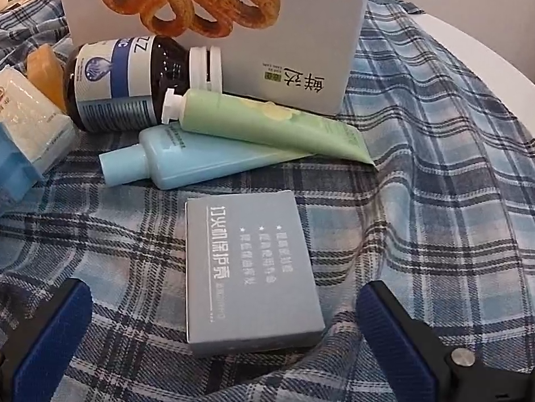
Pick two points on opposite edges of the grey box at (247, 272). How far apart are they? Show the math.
Actual size ≈ 4.6 cm
Edge pixels: (185, 277), (311, 267)
Size in pixels = √((311 − 185)² + (277 − 267)²) = 126 px
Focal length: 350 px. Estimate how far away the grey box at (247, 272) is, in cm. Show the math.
Depth = focal length × actual size ÷ size in pixels = 350 × 4.6 ÷ 126 = 12.8 cm
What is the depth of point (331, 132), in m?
0.17
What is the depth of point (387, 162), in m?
0.17
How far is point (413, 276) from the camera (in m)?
0.14
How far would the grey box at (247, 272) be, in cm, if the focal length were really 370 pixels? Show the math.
Depth = focal length × actual size ÷ size in pixels = 370 × 4.6 ÷ 126 = 13.5 cm
